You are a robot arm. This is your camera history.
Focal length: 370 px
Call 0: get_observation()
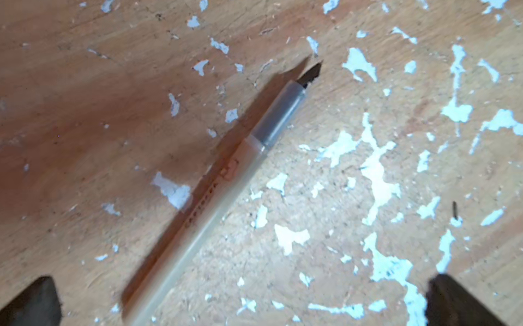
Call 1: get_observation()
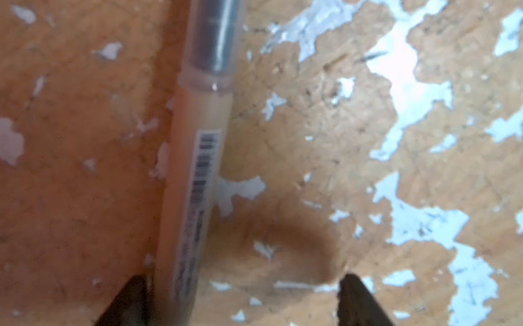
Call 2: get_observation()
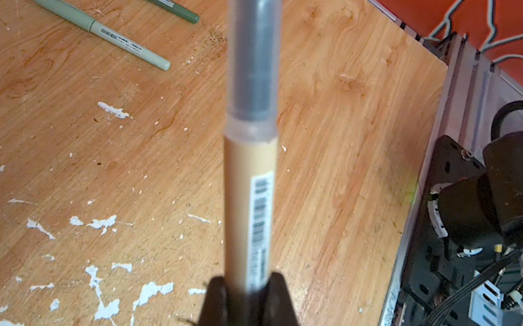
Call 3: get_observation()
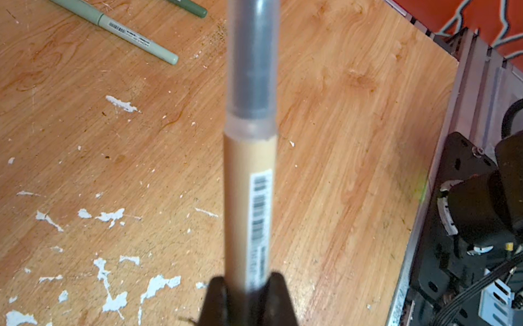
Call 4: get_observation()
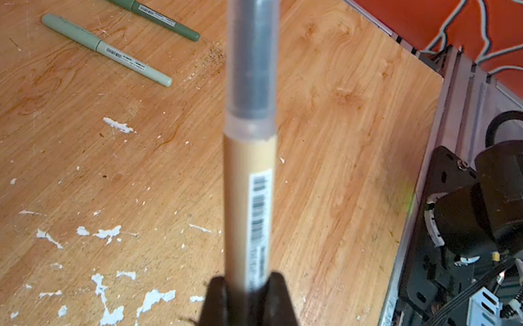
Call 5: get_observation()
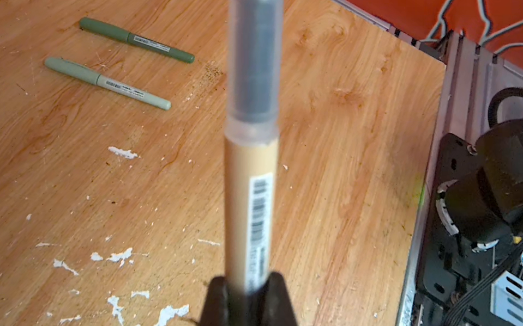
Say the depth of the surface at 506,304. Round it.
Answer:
about 42 cm
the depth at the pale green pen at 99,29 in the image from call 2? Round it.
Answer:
about 32 cm
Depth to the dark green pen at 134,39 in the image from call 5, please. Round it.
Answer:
about 41 cm
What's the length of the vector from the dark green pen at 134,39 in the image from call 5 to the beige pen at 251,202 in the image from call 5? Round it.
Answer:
about 39 cm
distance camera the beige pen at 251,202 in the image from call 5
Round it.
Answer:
about 8 cm
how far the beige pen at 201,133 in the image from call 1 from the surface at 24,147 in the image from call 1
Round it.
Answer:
about 4 cm
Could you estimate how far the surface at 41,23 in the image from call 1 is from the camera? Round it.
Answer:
about 7 cm
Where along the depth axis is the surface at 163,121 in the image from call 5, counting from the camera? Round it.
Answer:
about 39 cm
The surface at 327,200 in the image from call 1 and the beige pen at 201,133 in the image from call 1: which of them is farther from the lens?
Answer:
the surface at 327,200 in the image from call 1
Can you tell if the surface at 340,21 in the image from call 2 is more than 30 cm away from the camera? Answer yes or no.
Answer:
yes
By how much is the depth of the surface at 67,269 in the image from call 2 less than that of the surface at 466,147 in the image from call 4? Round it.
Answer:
25 cm
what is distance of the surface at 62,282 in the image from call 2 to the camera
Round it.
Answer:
about 27 cm
